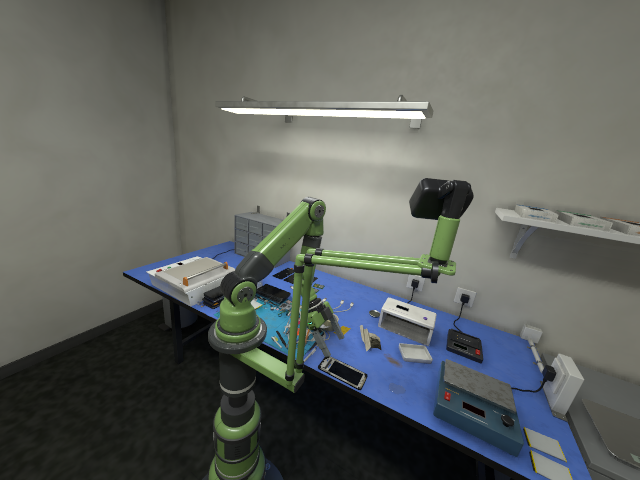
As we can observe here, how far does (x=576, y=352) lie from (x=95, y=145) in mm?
2874

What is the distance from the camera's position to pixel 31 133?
1397mm

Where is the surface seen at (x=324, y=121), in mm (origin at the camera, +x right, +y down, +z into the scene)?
(25, -669, 1425)

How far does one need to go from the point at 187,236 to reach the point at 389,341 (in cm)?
198.1

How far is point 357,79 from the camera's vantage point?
1.291 metres

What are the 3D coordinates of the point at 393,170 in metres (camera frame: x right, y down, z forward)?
(0.381, -0.360, 1.307)

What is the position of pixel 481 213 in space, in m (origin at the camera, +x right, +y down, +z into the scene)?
(0.745, -0.122, 1.164)

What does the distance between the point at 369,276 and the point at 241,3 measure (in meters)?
1.801

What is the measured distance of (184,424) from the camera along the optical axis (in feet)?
4.533

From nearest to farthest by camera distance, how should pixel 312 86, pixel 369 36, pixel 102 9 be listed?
pixel 369 36 < pixel 312 86 < pixel 102 9

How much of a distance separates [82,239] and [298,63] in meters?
1.806

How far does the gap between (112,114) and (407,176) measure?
194.5 cm

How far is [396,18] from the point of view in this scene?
115.3cm

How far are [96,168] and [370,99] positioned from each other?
1.805m

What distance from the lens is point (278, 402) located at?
156.1 cm

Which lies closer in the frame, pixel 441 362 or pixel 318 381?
pixel 441 362

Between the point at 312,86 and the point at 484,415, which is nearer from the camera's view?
the point at 484,415

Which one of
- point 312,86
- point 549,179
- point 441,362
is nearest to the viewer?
point 441,362

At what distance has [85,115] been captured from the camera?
5.157 feet

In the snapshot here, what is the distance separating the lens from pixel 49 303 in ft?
5.361

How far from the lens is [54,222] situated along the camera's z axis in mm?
1564

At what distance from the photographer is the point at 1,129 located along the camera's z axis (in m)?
1.305

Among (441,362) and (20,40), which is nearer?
(441,362)
